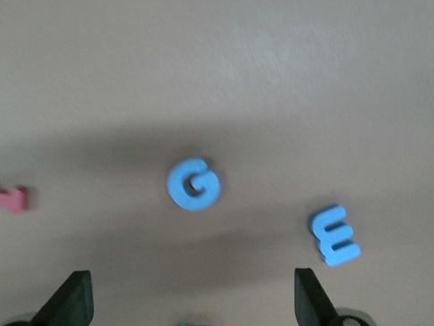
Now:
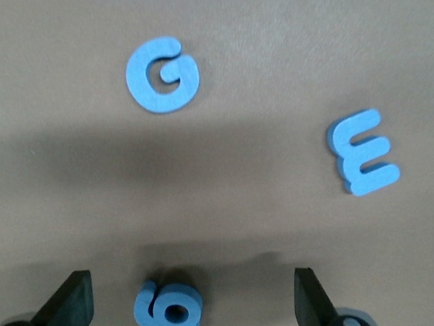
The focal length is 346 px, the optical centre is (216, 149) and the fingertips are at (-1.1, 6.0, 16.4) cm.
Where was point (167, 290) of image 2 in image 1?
out of view
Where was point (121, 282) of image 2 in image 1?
[161, 325]
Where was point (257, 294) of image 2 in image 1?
out of view
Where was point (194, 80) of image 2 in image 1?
[216, 190]
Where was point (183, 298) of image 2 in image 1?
out of view
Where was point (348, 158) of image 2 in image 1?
[324, 240]
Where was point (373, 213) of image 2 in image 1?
[342, 275]
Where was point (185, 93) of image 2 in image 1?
[210, 198]
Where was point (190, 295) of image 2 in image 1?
out of view
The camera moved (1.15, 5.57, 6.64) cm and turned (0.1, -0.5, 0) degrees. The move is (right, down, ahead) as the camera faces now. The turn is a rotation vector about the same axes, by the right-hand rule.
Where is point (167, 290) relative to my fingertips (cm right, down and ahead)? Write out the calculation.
Same point in image 1: out of view, so can't triangulate
Depth by eye ≈ 16.6 cm
Right of the camera = (x − centre x) × depth ÷ focal length = (167 − 216) × 16.6 ÷ 346 = -2.4 cm
Down from the camera = (y − centre y) × depth ÷ focal length = (290 − 149) × 16.6 ÷ 346 = 6.8 cm
From the fingertips = (right, down, depth) − fingertips = (-2.4, 6.8, 16.6) − (-1.1, 6.0, 16.4) = (-1.3, 0.8, 0.2) cm
Would closing now pinch that exact spot? yes
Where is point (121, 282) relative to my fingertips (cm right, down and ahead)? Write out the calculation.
Same point in image 1: (161, 325)
Lens distortion: small
Corrected for the turn = (161, 325) rotated by (-0.1, 0.5, 0) degrees = (164, 326)
Shift in y = 326 − 282 = 44 px
Pixels from centre = 326 − 149 = 177 px
Depth = (focal length × move down − pixels from centre × move ahead) ÷ shift = (346 × 5.57 − 177 × 6.64) ÷ 44 = (1927.22 − 1175.28) ÷ 44 = 751.94 ÷ 44 = 17.1 cm
Right of the camera = (x − centre x) × depth ÷ focal length = (121 − 216) × 17.1 ÷ 346 = -4.7 cm
Down from the camera = (y − centre y) × depth ÷ focal length = (282 − 149) × 17.1 ÷ 346 = 6.6 cm
From the fingertips = (right, down, depth) − fingertips = (-4.7, 6.6, 17.1) − (-1.1, 6.0, 16.4) = (-3.6, 0.6, 0.7) cm
Would closing now pinch that exact spot? maybe
